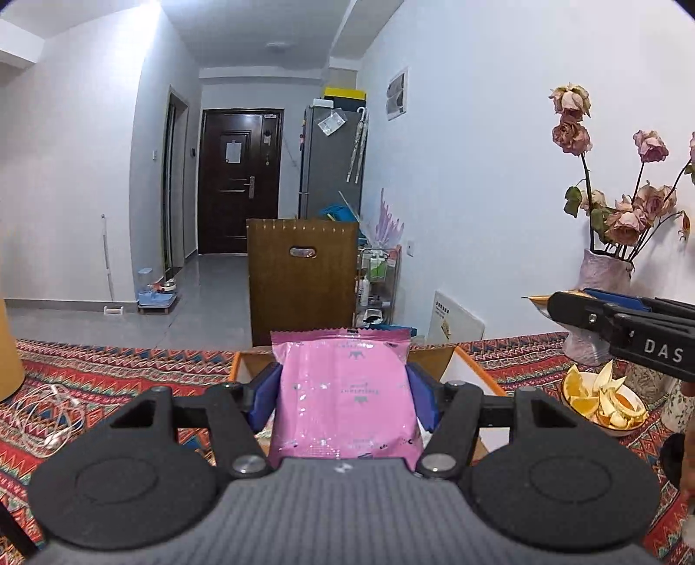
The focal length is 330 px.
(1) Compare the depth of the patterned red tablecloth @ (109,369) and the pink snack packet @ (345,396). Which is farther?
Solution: the patterned red tablecloth
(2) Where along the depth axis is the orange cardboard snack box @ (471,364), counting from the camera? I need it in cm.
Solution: 42.8 centimetres
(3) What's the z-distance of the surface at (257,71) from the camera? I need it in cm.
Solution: 350.8 centimetres
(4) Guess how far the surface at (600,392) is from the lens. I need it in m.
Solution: 0.378 metres
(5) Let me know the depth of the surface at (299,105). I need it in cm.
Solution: 398.8 centimetres
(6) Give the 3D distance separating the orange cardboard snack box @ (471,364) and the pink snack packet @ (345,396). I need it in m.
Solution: 0.354 metres
